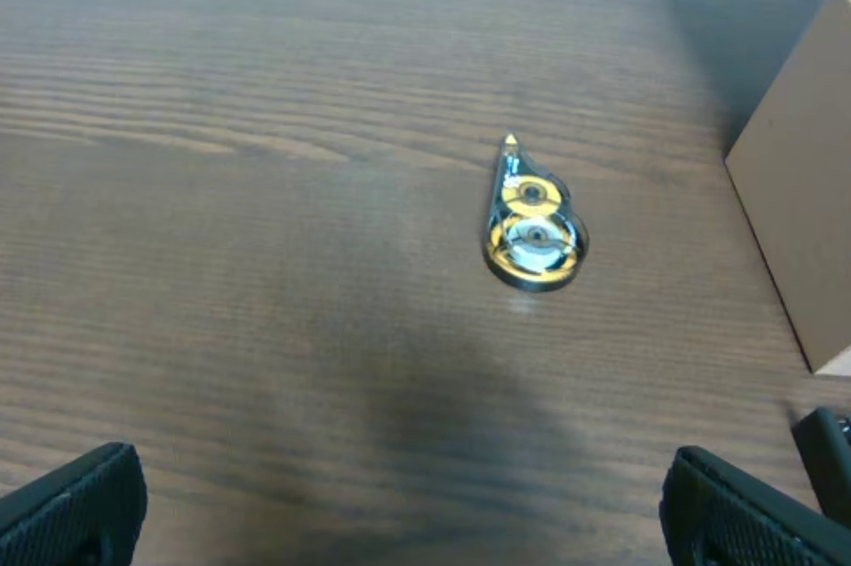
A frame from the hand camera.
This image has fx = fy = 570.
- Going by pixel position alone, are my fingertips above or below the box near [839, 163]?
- The fingertips appear below the box near [839, 163] in the frame.
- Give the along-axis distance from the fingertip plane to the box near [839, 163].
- For the fingertips to be even with the box, the arm must advance 15.5 cm.
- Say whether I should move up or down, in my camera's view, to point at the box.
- Pointing the TCP at the box means moving it in the image up.
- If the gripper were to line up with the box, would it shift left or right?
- To grasp the box, the jaws have to slide right.
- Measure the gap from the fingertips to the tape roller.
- Straight-line range from the fingertips to the tape roller: 18.2 cm.
